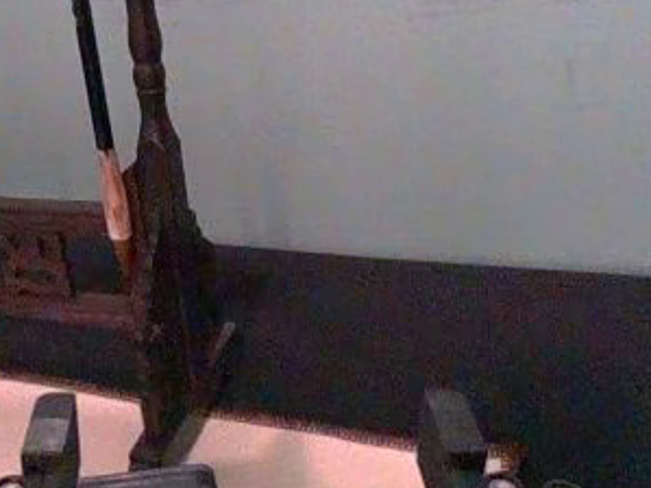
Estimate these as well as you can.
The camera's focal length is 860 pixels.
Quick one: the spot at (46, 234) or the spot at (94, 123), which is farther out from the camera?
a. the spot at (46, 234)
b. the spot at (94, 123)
a
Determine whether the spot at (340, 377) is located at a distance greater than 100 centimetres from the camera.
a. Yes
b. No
b
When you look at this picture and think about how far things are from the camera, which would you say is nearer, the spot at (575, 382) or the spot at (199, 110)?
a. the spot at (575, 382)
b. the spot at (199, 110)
a
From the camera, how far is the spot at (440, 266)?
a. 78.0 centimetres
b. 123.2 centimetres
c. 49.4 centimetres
c
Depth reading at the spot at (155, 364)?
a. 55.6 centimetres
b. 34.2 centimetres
b
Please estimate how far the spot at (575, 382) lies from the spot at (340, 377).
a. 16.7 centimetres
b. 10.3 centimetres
b
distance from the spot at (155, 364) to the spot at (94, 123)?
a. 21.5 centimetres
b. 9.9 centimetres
b
